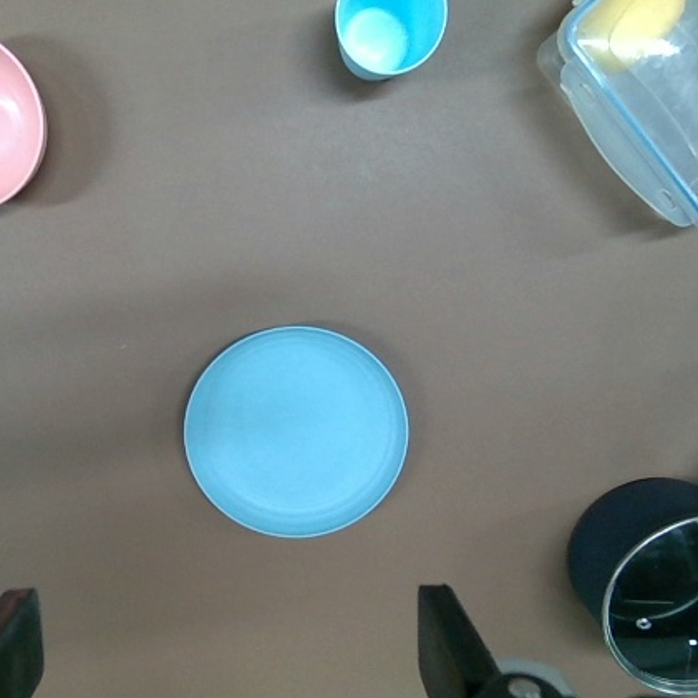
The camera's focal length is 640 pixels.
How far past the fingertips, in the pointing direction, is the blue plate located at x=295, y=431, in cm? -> 42.8 centimeters
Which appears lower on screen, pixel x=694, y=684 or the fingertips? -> pixel x=694, y=684
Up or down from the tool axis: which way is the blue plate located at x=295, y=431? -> down
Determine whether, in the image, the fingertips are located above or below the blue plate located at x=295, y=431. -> below
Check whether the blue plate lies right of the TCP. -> yes
